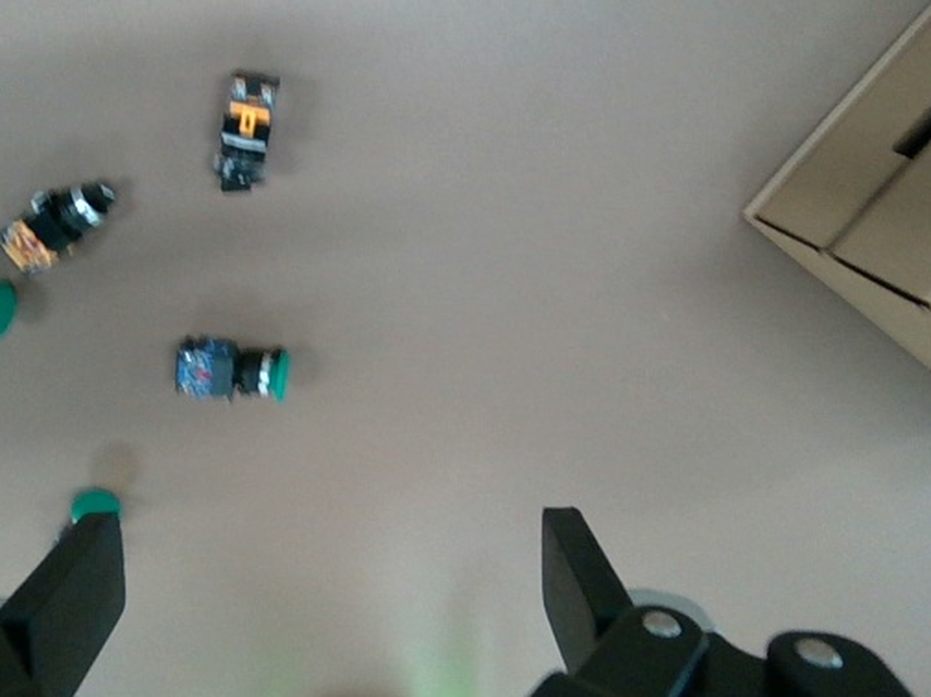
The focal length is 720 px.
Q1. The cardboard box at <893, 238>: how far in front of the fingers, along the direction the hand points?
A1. 0.24 metres

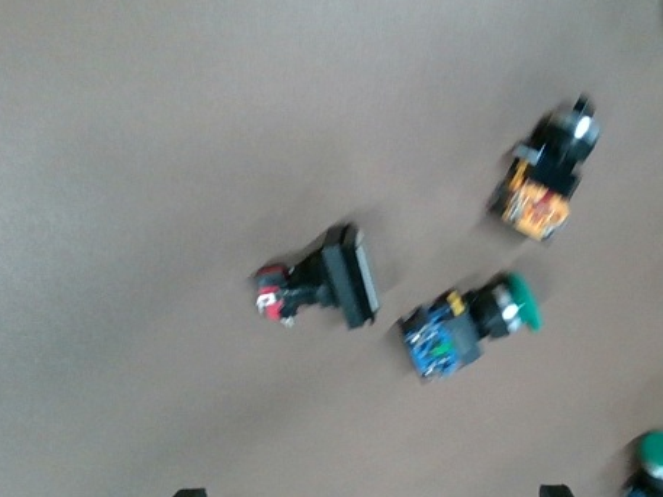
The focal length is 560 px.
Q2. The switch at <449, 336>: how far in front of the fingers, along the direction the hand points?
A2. 0.16 metres

